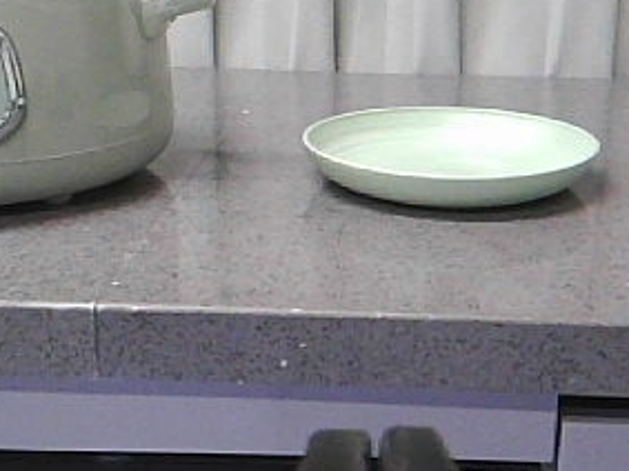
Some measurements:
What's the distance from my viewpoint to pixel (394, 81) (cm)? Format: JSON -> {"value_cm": 108.9}
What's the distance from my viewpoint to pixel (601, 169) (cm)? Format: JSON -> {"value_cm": 76.9}
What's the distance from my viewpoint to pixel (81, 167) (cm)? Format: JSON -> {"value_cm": 65.6}
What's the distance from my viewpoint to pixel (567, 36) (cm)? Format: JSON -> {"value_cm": 109.3}
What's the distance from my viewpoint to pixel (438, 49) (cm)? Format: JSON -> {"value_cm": 111.0}
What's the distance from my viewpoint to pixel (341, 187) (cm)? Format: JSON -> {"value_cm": 72.3}
